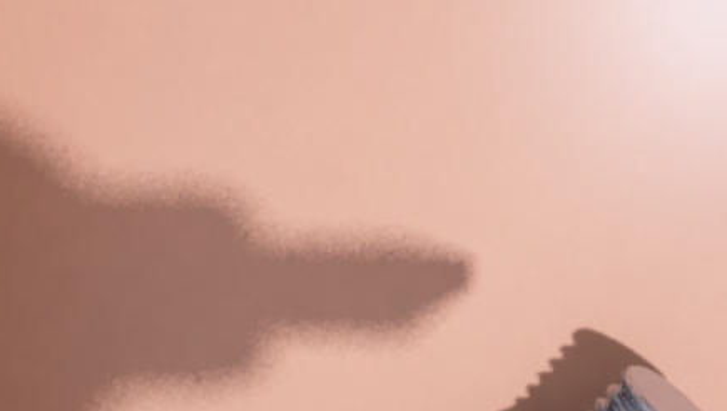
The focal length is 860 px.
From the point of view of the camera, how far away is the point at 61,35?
18.8 cm

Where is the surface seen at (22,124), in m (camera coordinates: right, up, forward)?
(-0.071, 0.017, 0.195)

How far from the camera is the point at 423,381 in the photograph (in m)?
0.20

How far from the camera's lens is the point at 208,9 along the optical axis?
18.2 cm

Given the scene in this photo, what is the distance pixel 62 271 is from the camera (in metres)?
0.20

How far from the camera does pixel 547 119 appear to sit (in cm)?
17.9

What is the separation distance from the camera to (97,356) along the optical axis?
0.21 metres

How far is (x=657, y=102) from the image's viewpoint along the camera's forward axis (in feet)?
0.57

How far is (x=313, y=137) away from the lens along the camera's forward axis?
0.19 meters

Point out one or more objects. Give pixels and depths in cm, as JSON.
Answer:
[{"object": "bin", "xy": [477, 196], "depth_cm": 18.6}]
